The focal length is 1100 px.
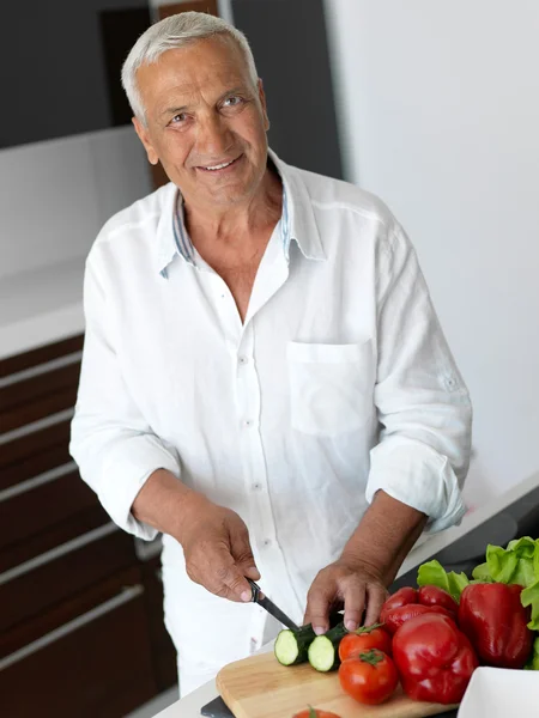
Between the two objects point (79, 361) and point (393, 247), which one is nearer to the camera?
point (393, 247)

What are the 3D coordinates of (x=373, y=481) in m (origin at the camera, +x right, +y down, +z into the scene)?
(0.14, 0.17, 1.47)

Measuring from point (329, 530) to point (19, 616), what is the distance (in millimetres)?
1162

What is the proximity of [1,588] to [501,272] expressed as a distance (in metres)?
1.60

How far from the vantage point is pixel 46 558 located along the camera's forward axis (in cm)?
256

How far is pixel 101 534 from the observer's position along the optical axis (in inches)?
105

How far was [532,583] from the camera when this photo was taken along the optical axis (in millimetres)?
1052

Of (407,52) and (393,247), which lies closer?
(393,247)

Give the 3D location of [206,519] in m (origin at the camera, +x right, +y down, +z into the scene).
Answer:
(-0.08, 0.21, 1.40)

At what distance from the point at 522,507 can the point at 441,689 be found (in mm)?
507

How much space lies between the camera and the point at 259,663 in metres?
1.14

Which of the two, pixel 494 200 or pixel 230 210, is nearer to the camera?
pixel 230 210

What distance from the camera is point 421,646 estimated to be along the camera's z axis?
101 centimetres

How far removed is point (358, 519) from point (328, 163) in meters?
1.82

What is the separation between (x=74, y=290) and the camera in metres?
2.79

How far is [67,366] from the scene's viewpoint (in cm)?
256

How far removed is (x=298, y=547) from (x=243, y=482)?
13 cm

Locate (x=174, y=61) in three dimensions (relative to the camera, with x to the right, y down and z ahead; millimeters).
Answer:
(-125, -389, 1433)

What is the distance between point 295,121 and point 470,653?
234cm

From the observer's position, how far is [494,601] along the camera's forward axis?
106 centimetres

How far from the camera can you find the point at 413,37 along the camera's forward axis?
3.11m

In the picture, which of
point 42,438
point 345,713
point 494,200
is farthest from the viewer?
point 494,200

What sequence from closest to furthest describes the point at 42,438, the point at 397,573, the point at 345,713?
the point at 345,713 → the point at 397,573 → the point at 42,438
